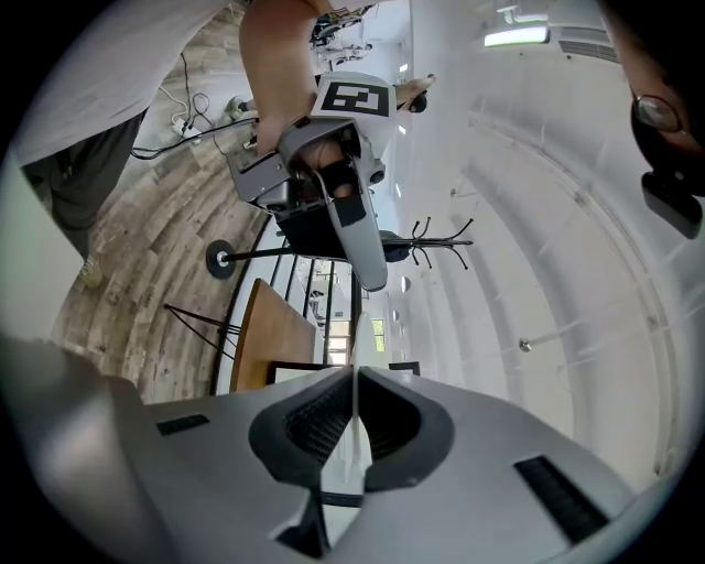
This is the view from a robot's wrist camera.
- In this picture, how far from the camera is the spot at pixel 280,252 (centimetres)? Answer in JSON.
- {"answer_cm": 113.6}
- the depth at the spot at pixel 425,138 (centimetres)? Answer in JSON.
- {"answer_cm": 288.6}
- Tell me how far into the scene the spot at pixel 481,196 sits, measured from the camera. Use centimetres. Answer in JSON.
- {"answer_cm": 298.1}
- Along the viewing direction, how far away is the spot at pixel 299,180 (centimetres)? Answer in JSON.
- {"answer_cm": 12.7}
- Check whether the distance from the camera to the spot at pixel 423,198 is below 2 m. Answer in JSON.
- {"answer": false}
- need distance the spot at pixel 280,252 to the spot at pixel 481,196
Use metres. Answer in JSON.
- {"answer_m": 4.216}
